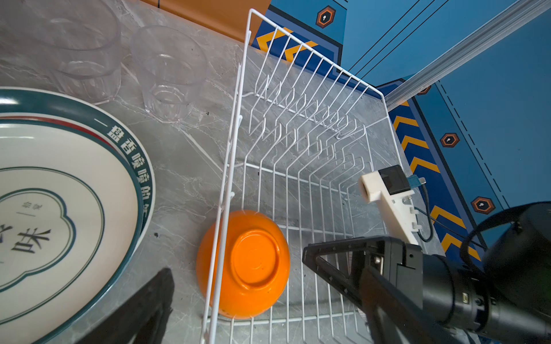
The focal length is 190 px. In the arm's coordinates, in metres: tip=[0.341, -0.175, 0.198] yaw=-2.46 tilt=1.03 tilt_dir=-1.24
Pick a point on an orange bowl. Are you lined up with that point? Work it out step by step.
Orange bowl: at (268, 269)
Going straight down, the gripper lands at: (199, 277)
Error right in the image ≈ 0.062 m
Error up in the image ≈ 0.006 m
Image right, in the arm's axes = (cos(yaw), sin(yaw)) = (cos(-2.46), sin(-2.46)) = (-0.777, -0.630)
Image up, in the arm's axes = (-sin(yaw), cos(yaw)) = (0.630, -0.777)
Move = error right × image right + error up × image up = 0.062 × (-0.777, -0.630) + 0.006 × (0.630, -0.777) = (-0.044, -0.044) m
Target = tip + move = (0.341, -0.175) + (-0.044, -0.044) = (0.297, -0.219) m
Distance to move = √((-0.044)² + (-0.044)²) = 0.062 m
Lined up (within 0.02 m)? 0.062 ≥ 0.02, so no
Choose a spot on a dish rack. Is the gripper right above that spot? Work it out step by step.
Dish rack: at (310, 121)
Going straight down, the gripper lands at: (199, 277)
Error right in the image ≈ 0.219 m
Error up in the image ≈ 0.308 m
Image right, in the arm's axes = (cos(yaw), sin(yaw)) = (cos(-2.46), sin(-2.46)) = (-0.777, -0.630)
Image up, in the arm's axes = (-sin(yaw), cos(yaw)) = (0.630, -0.777)
Move = error right × image right + error up × image up = 0.219 × (-0.777, -0.630) + 0.308 × (0.630, -0.777) = (0.024, -0.377) m
Target = tip + move = (0.341, -0.175) + (0.024, -0.377) = (0.365, -0.552) m
Distance to move = √(0.024² + (-0.377)²) = 0.378 m
Lined up (within 0.02 m)? 0.378 ≥ 0.02, so no
